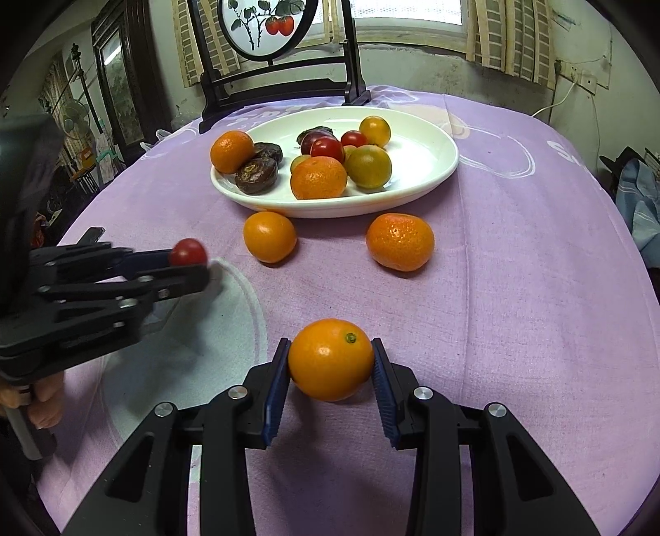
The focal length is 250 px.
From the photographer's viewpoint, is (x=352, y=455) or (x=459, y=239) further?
(x=459, y=239)

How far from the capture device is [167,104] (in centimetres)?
106.2

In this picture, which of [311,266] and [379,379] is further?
[311,266]

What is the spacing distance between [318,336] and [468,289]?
4.06 inches

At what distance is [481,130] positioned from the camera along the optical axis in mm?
279

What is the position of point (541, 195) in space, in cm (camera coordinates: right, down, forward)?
(22.1, -9.0, 18.7)

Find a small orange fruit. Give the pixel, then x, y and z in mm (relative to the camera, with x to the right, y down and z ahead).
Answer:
(331, 358), at (0, 30, 94)

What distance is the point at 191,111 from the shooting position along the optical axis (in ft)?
3.643

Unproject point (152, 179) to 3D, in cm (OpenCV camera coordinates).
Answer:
(-29.7, -16.8, 32.0)

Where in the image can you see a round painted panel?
(264, 24)

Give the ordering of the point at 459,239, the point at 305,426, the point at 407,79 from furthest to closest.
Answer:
the point at 407,79 > the point at 459,239 > the point at 305,426

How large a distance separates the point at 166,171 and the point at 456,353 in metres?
0.455

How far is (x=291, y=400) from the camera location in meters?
0.120

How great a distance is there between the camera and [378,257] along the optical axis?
15.2cm

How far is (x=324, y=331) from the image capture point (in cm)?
10.2

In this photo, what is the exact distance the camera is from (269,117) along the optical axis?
380 millimetres

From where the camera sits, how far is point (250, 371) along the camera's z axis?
0.093m

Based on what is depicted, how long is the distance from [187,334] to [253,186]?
138mm

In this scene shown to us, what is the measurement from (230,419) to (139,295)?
0.076m
